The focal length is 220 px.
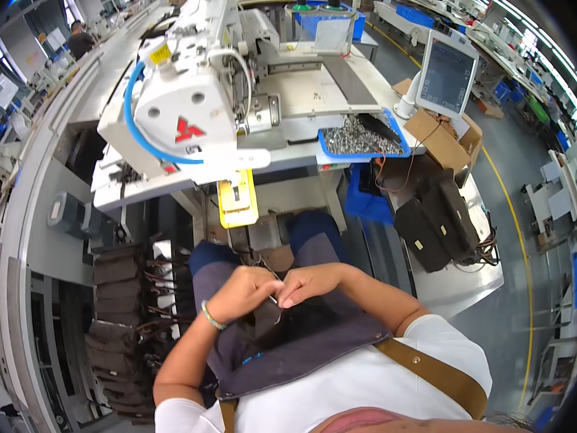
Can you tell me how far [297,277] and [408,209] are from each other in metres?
0.48

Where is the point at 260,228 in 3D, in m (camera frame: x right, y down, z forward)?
(-0.150, 0.063, 1.198)

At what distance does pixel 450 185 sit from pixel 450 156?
115 millimetres

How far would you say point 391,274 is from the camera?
4.067 ft

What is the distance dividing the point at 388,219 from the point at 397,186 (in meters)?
0.24

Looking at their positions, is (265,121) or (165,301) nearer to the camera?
(265,121)

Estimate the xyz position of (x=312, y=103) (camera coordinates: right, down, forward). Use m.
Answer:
(0.065, -0.287, 0.514)

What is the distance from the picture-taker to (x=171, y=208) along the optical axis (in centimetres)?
125.1

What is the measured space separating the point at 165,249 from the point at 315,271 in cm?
63.0

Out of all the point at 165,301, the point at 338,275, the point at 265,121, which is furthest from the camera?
the point at 165,301

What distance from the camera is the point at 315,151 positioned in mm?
619

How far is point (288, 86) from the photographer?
540mm

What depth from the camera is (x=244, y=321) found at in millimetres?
360

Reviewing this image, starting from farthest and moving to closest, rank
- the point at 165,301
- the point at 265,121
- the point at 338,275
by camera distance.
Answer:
the point at 165,301
the point at 265,121
the point at 338,275

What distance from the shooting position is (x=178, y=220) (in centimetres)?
125.0

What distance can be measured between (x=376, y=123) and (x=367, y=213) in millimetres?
437

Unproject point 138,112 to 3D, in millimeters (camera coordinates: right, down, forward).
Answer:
(-151, -109, 170)

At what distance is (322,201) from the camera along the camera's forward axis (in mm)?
1238

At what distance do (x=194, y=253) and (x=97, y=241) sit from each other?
59.1 centimetres

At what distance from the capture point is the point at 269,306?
13.37 inches

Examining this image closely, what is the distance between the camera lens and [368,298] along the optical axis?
1.196 feet

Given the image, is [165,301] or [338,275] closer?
[338,275]
